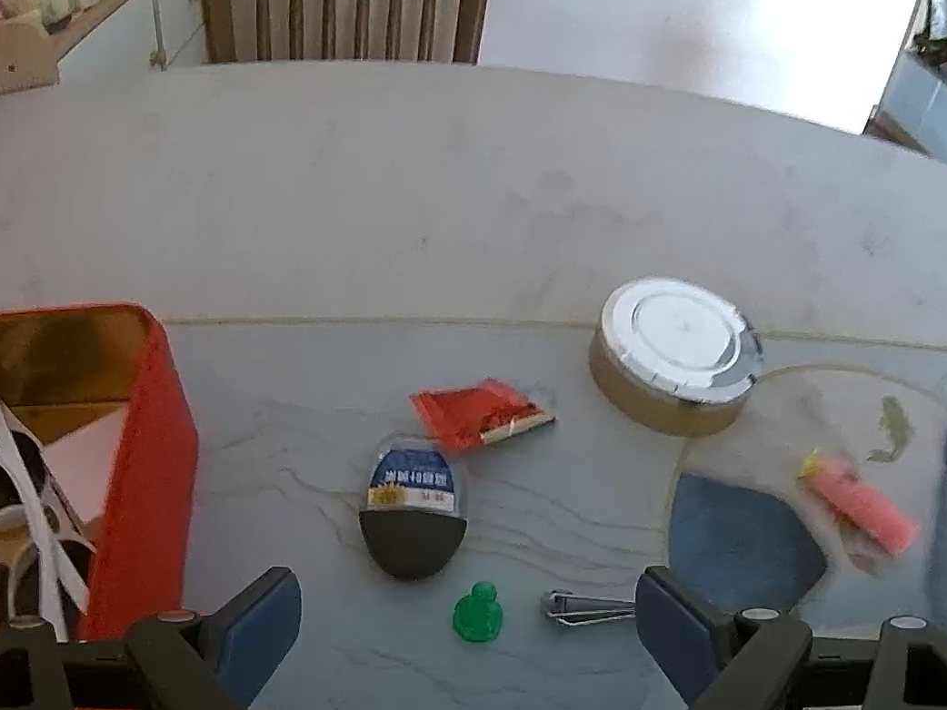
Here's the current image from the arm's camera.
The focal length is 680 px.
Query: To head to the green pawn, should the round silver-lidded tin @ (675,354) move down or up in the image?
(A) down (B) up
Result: A
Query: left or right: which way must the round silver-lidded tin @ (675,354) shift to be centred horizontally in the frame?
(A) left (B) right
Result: A
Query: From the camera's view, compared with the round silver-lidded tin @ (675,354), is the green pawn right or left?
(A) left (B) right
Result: A
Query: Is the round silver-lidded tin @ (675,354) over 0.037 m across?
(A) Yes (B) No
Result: A
